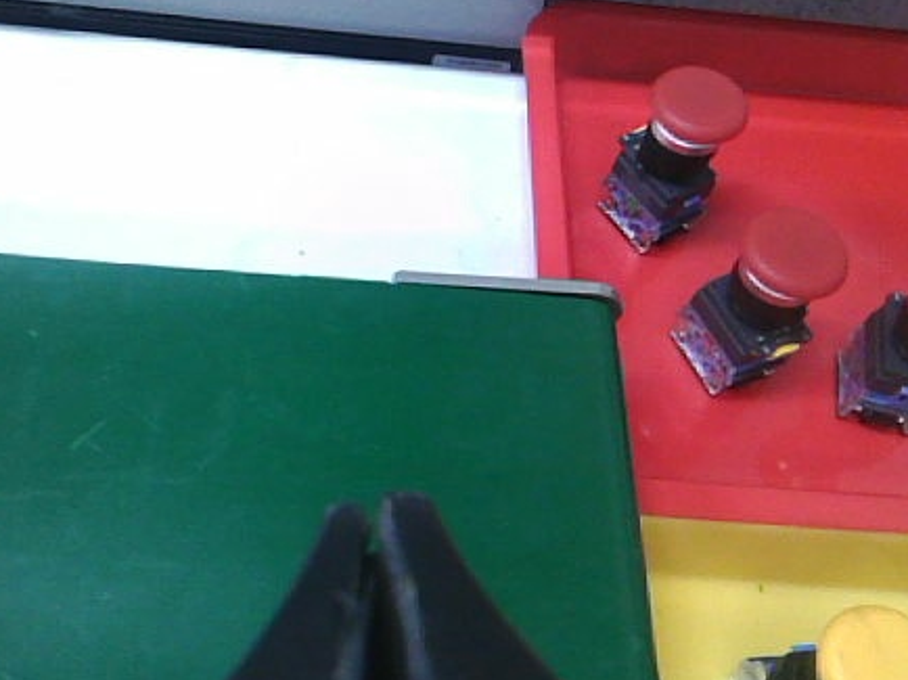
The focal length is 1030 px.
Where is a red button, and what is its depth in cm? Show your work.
Pixel: (697, 103)
Endpoints: (654, 101), (745, 110)
Size in pixels = sqrt((745 - 654)^2 + (110 - 101)^2) = 91 px
True size ≈ 3.4 cm
Distance from the camera = focal length * true size / size in pixels = 1030 * 3.4 / 91 = 38.5 cm
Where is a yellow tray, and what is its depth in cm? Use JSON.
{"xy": [739, 591], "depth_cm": 37.1}
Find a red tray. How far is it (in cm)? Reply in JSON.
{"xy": [906, 137], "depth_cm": 50.0}
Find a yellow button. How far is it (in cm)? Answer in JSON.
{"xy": [883, 670], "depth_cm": 28.3}
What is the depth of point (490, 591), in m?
0.296
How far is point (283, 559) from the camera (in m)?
0.296
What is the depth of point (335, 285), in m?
0.345
